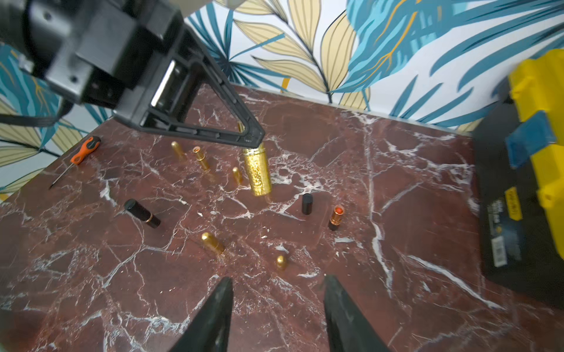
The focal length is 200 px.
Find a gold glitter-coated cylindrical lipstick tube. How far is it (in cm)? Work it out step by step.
Pixel: (259, 170)
Edges: (253, 148), (263, 195)
Apparent size = √((263 − 253)² + (195 − 148)²) = 48 px
Actual size ≈ 4.0 cm
Distance from the camera = focal length × actual size ÷ apparent size = 200 × 4.0 ÷ 48 = 16.7 cm
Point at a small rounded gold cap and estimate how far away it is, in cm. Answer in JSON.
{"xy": [281, 262], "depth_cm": 31.7}
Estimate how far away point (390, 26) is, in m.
0.421
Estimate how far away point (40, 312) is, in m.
0.334
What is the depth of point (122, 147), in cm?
54.2
